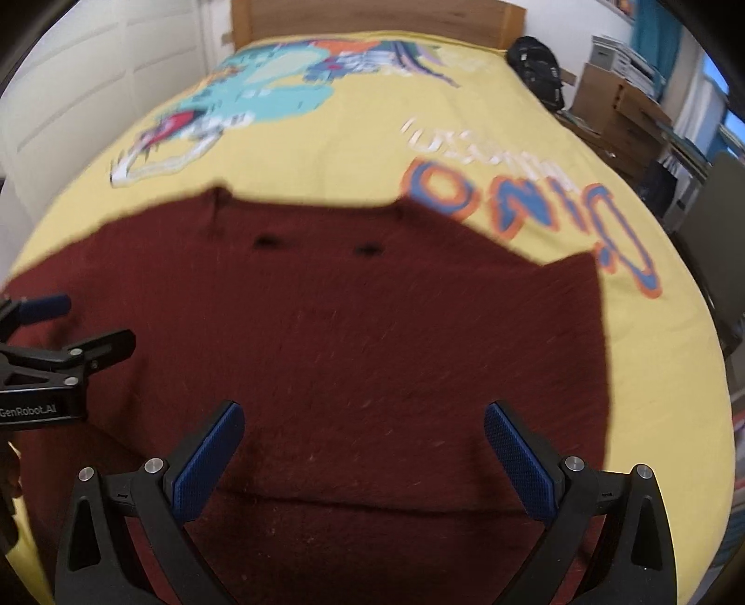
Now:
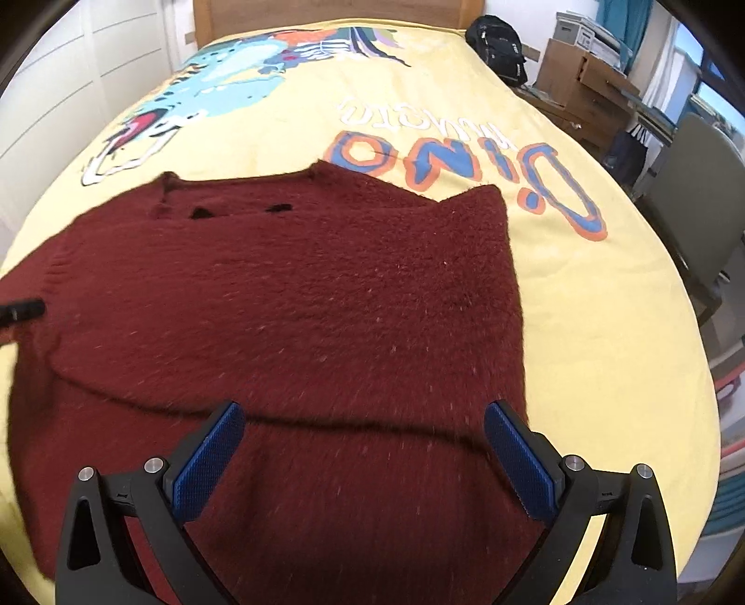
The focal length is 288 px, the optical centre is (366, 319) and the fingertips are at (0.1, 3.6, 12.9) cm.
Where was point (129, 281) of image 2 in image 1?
[176, 311]
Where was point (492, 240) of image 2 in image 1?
[594, 318]
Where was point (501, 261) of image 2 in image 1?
[601, 340]
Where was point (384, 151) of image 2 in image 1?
[465, 187]
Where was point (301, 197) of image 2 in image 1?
[390, 238]
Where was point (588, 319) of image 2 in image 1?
[648, 383]
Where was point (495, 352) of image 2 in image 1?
[586, 433]
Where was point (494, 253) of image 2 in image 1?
[596, 333]
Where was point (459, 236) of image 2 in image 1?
[564, 309]
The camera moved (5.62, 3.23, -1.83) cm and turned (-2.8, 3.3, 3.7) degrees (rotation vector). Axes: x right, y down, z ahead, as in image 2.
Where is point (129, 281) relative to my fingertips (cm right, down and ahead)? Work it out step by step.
In image 1: (176, 311)
Lens distortion: too large to triangulate
Estimated depth ≈ 17.5 cm
Right of the camera ≈ -19.5 cm
Down from the camera ≈ -3.1 cm
Offset = (right, down, depth) - fingertips = (-19.5, -3.1, 17.5) - (0.1, 3.6, 12.9) = (-19.6, -6.7, 4.6) cm
Between the fingers? no
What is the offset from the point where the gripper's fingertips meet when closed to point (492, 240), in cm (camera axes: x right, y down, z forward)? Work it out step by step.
In image 1: (594, 318)
Lens distortion: too large to triangulate
Estimated depth ≈ 17.8 cm
Right of the camera ≈ 8.5 cm
Down from the camera ≈ -5.3 cm
Offset = (right, down, depth) - fingertips = (8.5, -5.3, 17.8) - (0.1, 3.6, 12.9) = (8.4, -8.9, 4.9) cm
Between the fingers? no
